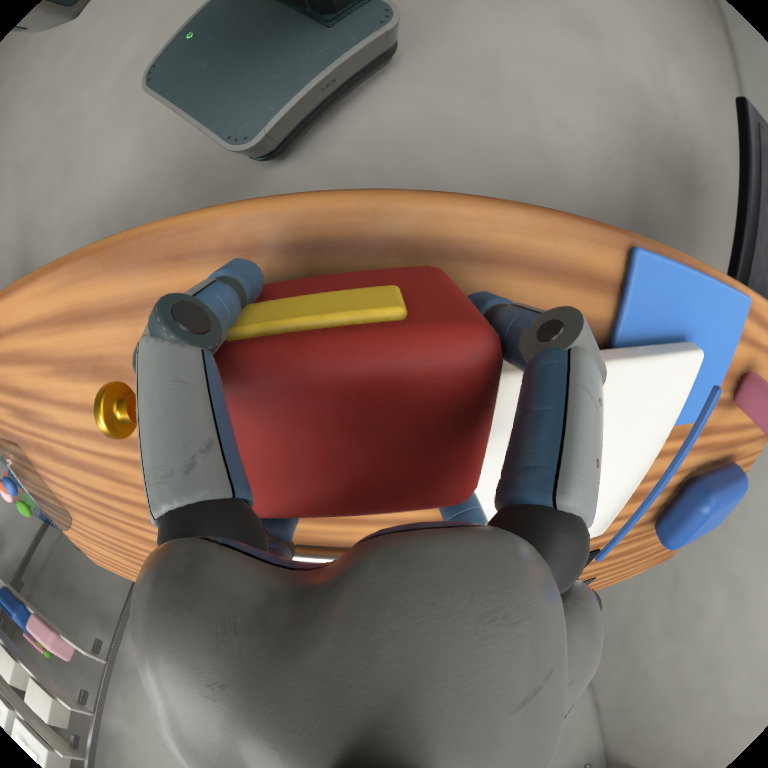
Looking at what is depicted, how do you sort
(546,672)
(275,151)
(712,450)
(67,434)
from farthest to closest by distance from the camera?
(275,151) → (712,450) → (67,434) → (546,672)

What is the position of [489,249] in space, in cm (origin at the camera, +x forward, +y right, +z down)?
(15.7, 6.0, -7.6)

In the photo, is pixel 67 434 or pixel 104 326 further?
pixel 67 434

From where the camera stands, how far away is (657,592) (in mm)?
1097

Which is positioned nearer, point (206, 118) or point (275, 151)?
point (206, 118)

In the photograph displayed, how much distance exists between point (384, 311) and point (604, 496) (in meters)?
0.304

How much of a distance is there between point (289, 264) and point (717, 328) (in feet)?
1.198

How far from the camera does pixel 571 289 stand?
0.168 metres

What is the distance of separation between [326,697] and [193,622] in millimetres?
20

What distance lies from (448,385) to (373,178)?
85.1cm

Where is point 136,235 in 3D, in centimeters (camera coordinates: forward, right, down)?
(14.1, -16.3, -9.8)

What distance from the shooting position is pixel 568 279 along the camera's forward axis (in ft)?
0.539

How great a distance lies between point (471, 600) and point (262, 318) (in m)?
0.093

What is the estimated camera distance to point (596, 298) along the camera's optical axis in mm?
170

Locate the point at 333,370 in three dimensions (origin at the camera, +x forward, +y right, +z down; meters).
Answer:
(0.084, -0.014, -0.004)

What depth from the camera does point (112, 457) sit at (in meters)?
0.250

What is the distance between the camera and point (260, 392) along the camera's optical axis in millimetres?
86

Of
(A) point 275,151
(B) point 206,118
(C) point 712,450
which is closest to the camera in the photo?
(C) point 712,450

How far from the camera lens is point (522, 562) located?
2.9 cm

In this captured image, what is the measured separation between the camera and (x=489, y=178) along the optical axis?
2.345 feet

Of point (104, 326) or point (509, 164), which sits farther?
point (509, 164)

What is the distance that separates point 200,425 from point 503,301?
0.359ft

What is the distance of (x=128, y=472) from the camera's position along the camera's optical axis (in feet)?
0.860
